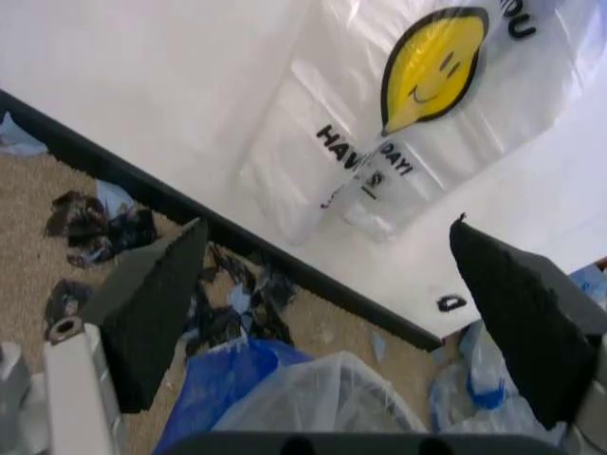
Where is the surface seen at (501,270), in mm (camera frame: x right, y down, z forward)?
(61, 9, 95)

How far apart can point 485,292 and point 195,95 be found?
1.166 feet

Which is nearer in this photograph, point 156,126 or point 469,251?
point 469,251

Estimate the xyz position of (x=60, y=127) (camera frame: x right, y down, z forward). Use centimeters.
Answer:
(-32.2, -10.2, 39.9)

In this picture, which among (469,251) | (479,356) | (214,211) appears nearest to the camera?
(469,251)

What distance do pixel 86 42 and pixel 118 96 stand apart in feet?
0.17

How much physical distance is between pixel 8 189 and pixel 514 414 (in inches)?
36.47

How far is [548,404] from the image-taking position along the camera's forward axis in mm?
80

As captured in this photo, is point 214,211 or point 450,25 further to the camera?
point 214,211

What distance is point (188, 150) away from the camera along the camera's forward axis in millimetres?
420

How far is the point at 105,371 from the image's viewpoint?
7.0 centimetres

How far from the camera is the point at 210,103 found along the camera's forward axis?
37.5cm

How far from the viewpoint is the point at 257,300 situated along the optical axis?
0.54m

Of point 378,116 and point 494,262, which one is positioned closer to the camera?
point 494,262

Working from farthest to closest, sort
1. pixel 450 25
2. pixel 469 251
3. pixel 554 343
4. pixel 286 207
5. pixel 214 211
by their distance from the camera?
pixel 214 211, pixel 286 207, pixel 450 25, pixel 469 251, pixel 554 343

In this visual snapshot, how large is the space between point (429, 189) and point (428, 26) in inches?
8.18

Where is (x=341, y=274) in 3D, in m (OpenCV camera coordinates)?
(0.074, 0.064, 0.595)

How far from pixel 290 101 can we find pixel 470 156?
0.779 feet

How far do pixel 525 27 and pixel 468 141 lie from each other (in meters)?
0.10

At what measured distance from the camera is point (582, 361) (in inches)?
2.80

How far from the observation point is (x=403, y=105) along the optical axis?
0.28m

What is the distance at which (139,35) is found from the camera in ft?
1.07

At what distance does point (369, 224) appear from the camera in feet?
1.53
